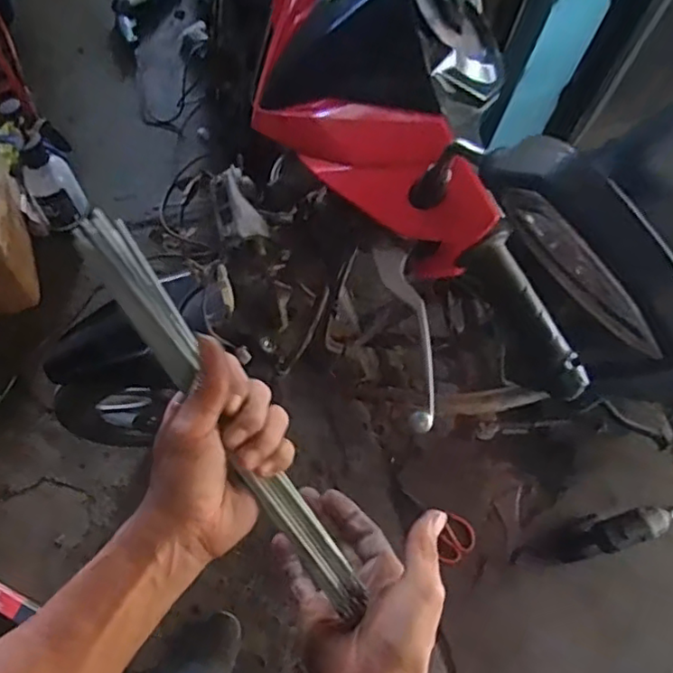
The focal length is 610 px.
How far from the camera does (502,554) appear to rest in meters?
1.454

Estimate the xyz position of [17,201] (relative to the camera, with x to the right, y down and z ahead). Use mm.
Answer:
(-844, -349, 1534)

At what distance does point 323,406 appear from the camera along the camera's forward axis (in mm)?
1517

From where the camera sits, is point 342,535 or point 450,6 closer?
point 342,535

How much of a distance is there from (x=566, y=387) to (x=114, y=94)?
6.182ft

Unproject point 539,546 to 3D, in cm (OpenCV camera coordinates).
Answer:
(44.9, 49.3, 146.4)

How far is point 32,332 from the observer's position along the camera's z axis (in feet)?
5.099

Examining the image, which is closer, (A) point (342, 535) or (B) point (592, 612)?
(A) point (342, 535)

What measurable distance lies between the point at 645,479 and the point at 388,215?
1.272 metres

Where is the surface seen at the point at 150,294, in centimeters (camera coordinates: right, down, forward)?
(-12.0, -2.5, 37.7)

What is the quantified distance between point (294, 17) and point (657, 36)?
128.2 cm

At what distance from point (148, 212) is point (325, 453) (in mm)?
866

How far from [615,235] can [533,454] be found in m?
1.272

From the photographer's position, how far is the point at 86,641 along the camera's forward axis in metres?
0.316

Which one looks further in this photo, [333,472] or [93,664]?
[333,472]

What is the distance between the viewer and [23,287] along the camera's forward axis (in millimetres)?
1542

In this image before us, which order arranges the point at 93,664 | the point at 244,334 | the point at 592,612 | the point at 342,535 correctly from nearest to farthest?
the point at 93,664 → the point at 342,535 → the point at 244,334 → the point at 592,612

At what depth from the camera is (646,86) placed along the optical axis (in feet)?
5.723

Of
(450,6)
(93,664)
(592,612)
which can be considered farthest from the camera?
(592,612)

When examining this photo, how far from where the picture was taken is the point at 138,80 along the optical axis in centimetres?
202.0

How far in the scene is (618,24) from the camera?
155.7cm

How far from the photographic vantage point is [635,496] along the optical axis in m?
1.494

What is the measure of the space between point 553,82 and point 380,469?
1.008 metres
